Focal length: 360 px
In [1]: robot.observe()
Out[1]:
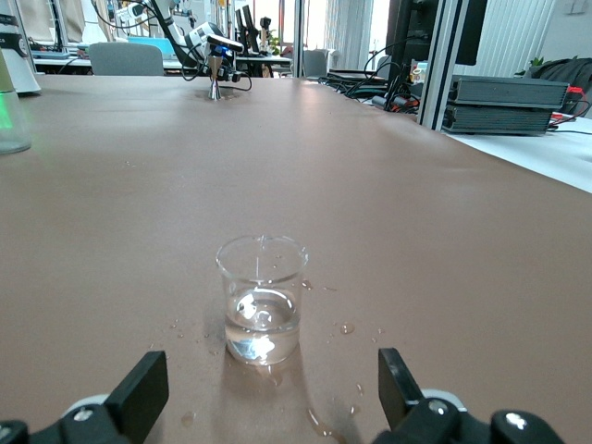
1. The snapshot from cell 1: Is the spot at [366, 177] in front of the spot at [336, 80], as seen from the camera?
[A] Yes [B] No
A
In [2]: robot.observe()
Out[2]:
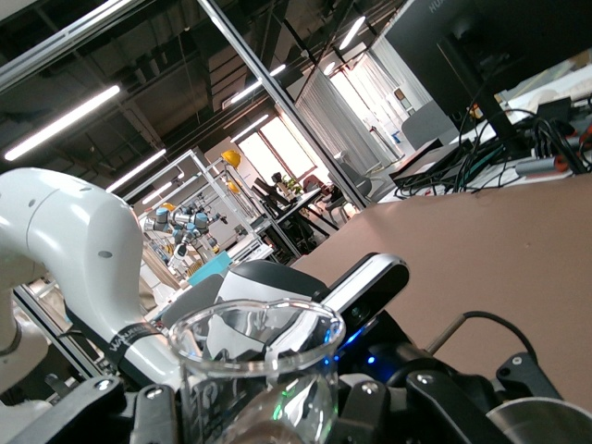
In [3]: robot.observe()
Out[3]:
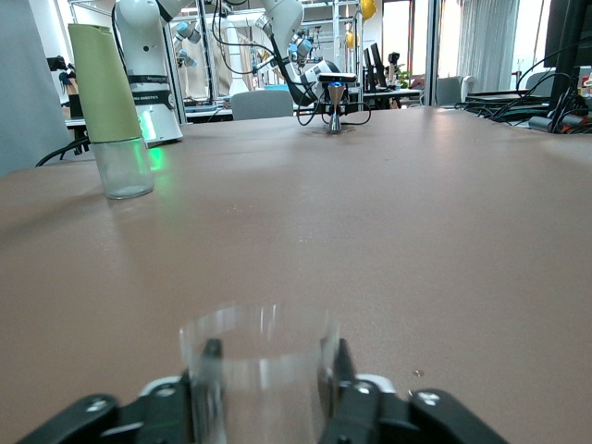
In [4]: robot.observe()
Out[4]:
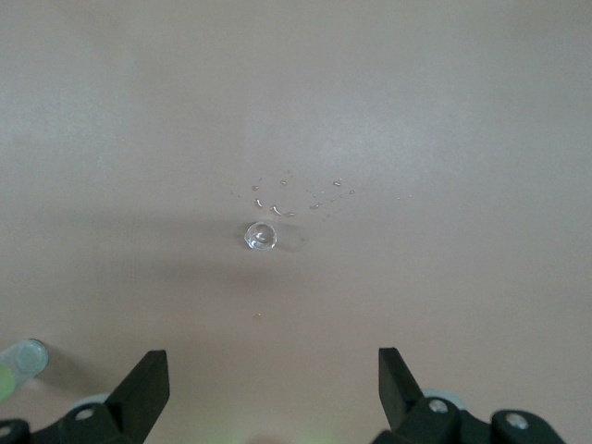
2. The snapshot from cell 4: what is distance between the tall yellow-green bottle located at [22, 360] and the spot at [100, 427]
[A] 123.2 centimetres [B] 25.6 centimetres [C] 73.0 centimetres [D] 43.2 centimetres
C
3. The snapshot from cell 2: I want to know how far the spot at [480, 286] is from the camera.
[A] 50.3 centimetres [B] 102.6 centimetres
A
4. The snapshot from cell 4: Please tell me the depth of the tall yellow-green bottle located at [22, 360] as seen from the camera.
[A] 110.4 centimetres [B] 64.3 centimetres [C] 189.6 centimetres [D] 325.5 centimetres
B
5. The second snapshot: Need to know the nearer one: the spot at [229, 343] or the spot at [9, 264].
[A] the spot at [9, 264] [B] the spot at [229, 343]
B
